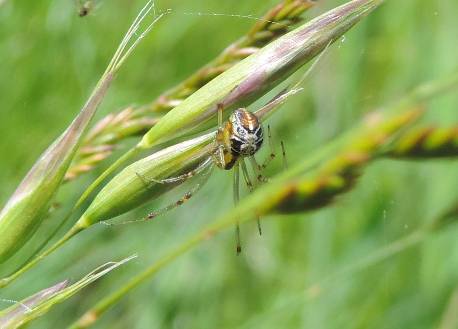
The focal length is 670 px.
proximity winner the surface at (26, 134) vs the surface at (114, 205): surface at (114, 205)
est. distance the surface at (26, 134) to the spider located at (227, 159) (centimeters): 2.0
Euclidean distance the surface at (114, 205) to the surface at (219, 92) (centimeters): 0.8
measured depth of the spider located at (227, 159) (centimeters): 4.4
